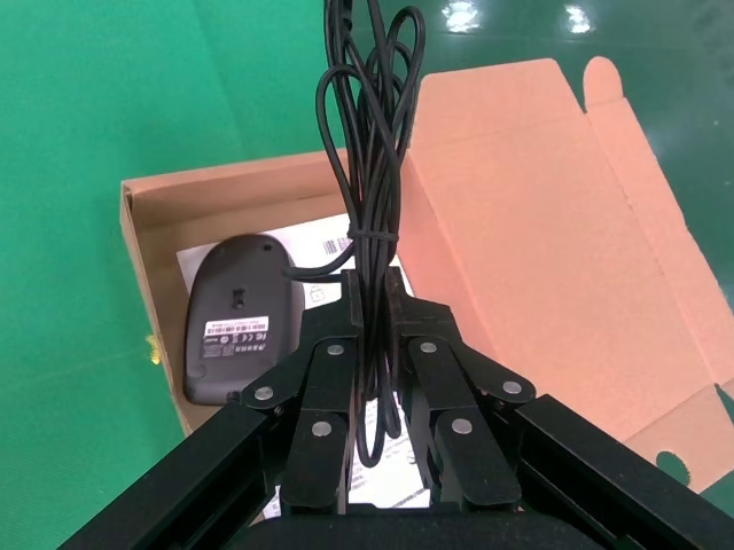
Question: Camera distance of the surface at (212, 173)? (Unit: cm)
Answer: Approximately 26.2 centimetres.

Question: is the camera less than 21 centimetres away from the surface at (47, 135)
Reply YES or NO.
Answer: NO

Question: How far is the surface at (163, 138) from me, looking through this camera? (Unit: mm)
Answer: The depth is 327 millimetres.

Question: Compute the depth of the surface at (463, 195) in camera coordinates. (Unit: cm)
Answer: 34.0 centimetres, roughly.

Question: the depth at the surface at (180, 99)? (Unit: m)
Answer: Its depth is about 0.343 metres.

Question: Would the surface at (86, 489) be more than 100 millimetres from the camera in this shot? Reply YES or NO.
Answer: YES

